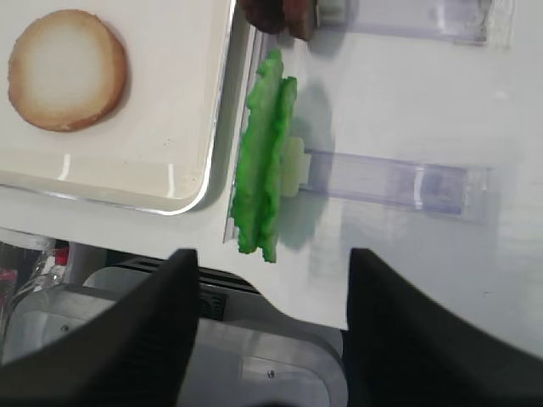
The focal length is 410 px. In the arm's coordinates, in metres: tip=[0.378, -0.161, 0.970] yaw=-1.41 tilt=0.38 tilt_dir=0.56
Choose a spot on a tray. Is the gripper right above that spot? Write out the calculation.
Tray: at (144, 160)
Spot straight below the gripper: (310, 216)
Error right in the image ≈ -0.134 m
Error up in the image ≈ 0.042 m
Image right, in the arm's axes = (cos(yaw), sin(yaw)) = (cos(-1.41), sin(-1.41)) = (0.160, -0.987)
Image up, in the arm's axes = (-sin(yaw), cos(yaw)) = (0.987, 0.160)
Move = error right · image right + error up · image up = -0.134 · (0.160, -0.987) + 0.042 · (0.987, 0.160) = (0.020, 0.139) m
Goal = tip + move = (0.378, -0.161) + (0.020, 0.139) = (0.398, -0.022) m
Length of the move = √(0.020² + 0.139²) = 0.140 m
Lined up (within 0.02 m)? 0.140 ≥ 0.02, so no
